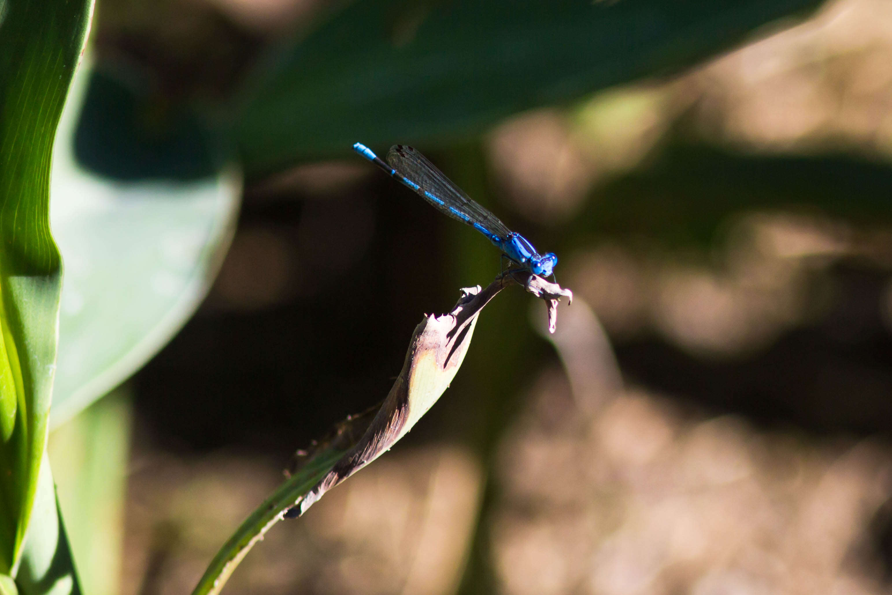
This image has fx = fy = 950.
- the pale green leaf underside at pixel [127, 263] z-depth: 7 inches
